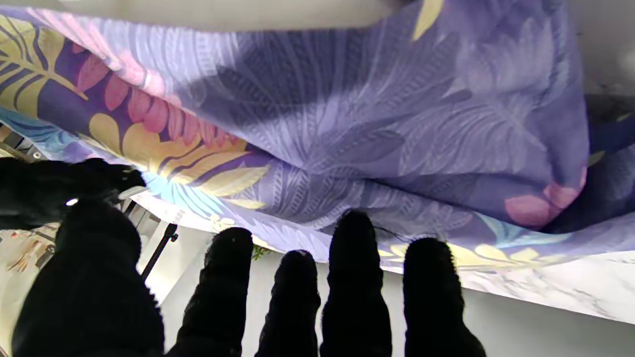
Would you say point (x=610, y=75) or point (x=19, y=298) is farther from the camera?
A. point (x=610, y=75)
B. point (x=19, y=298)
B

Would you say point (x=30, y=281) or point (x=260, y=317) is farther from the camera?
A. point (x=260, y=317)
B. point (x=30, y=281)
B

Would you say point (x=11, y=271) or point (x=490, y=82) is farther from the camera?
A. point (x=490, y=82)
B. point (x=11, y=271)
B

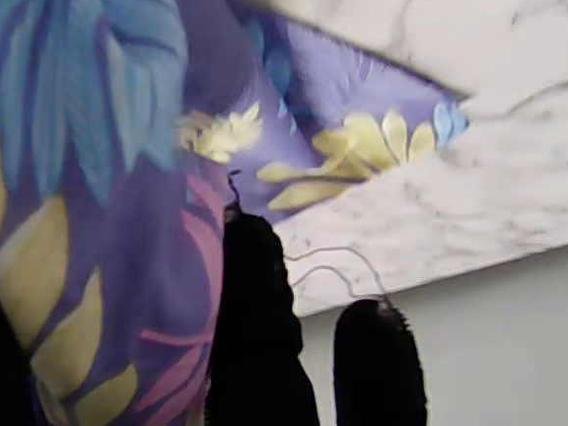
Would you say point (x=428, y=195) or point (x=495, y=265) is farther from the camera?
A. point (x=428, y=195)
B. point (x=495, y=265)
B

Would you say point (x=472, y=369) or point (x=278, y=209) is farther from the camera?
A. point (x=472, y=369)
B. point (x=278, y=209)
A

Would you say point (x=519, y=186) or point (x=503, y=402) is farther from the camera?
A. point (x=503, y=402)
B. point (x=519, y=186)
A

